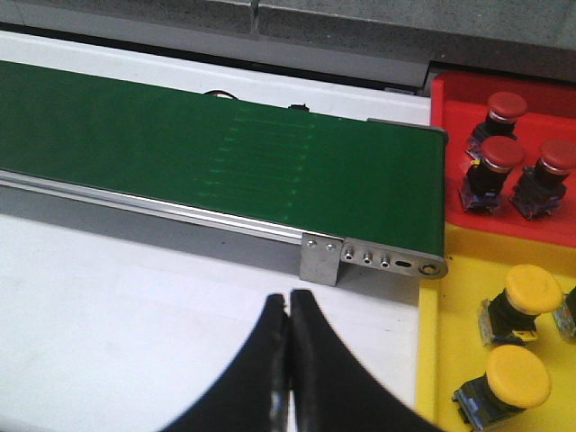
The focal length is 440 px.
The spot at pixel (96,40) vs the spot at pixel (410,236): is the first one nearer the camera? No
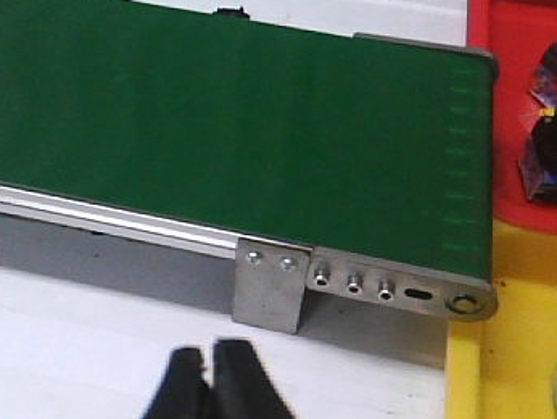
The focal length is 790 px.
The spot at pixel (242,395) vs the spot at pixel (451,403): is the first one nearer the camera? Yes
